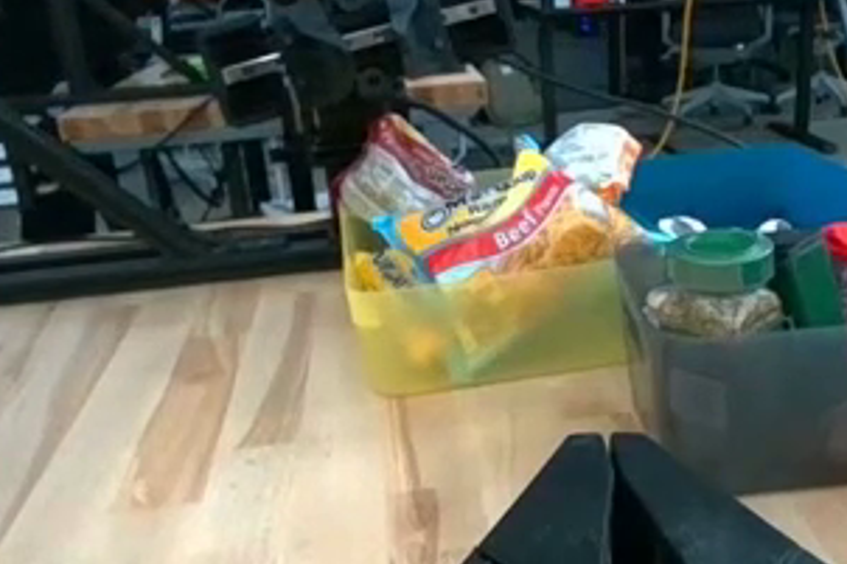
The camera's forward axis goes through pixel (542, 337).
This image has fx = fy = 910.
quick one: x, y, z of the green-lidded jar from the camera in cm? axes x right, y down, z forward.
(7.3, -1.0, 38.0)

